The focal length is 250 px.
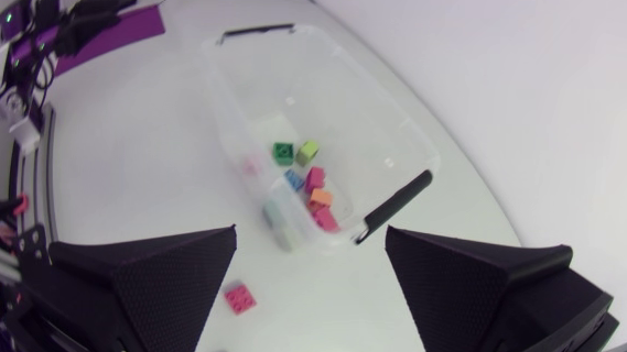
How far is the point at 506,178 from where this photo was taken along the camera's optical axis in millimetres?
505

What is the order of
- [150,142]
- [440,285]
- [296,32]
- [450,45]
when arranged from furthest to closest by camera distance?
[450,45], [150,142], [296,32], [440,285]

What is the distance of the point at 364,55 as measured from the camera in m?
0.670

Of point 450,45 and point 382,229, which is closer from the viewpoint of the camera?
point 382,229

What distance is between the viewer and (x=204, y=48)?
0.253 metres

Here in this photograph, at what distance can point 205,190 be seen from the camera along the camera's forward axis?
353mm

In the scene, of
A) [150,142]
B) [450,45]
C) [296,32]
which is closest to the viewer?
[296,32]

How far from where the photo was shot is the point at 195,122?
404mm

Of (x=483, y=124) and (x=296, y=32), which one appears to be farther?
(x=483, y=124)

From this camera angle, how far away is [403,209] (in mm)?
438

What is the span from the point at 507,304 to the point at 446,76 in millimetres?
655

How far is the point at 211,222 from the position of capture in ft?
1.090

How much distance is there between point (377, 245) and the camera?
1.274 feet

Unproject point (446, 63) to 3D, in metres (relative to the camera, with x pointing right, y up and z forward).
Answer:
(0.340, 0.286, 0.527)

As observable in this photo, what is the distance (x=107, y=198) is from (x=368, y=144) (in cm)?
40.9

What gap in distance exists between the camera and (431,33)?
20.49 inches

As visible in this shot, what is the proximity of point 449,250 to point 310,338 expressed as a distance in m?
0.309

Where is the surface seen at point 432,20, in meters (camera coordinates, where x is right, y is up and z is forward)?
(0.305, 0.396, 0.496)

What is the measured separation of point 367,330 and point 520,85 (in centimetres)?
57.5

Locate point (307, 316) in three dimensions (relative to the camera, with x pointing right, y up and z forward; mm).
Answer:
(-8, -193, 306)

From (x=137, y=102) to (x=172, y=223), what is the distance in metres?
0.265

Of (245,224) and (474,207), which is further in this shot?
(474,207)

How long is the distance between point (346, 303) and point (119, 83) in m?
0.609
